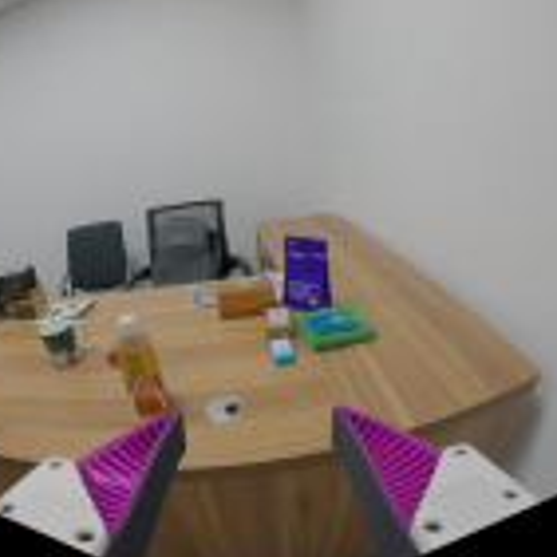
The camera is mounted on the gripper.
Along the viewing direction, how far away is the spot at (100, 187)? Round it. Write numbers in words. -> one hundred eighty-eight centimetres
does the spot at (100, 476) sit closer to the lens than the spot at (507, 432) does
Answer yes or no. -> yes
Can you tell how far the table seen at (408, 345) is from the camera? Round it. Write numbers in words. -> seventy-three centimetres
Could you estimate how far the spot at (211, 535) is from the camera? Round it. Write numbers in words. -> fifty-eight centimetres
